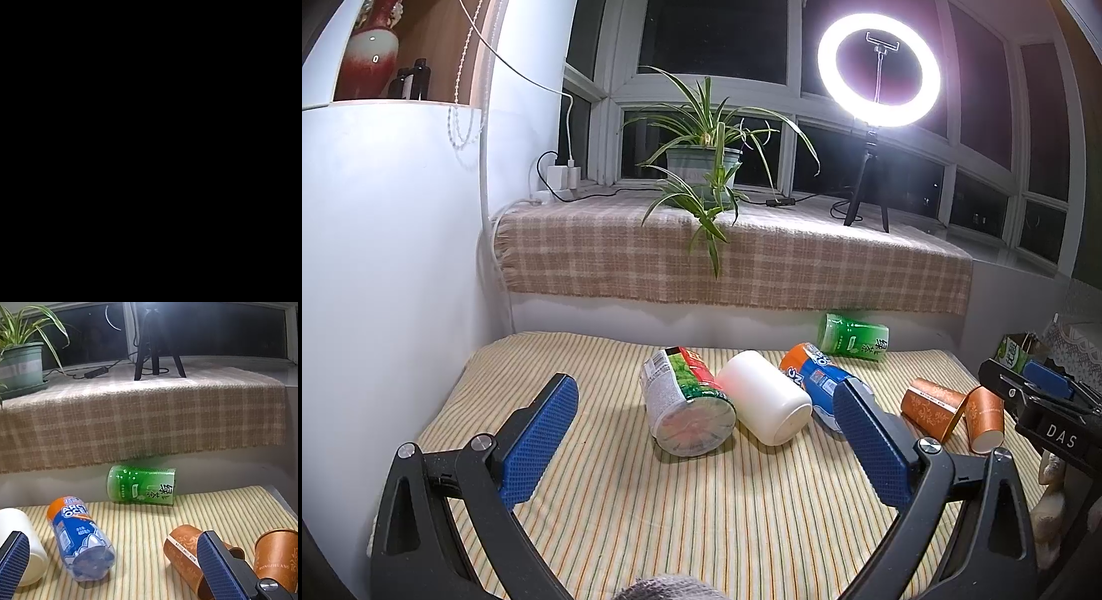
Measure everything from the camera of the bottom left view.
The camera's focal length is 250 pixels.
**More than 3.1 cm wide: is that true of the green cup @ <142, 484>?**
yes

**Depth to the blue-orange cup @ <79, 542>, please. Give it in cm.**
28.4 cm

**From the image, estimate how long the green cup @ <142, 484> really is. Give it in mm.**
114 mm

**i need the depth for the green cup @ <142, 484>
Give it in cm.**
42.2 cm

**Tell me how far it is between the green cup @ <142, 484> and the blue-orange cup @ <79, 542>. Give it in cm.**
17.4 cm

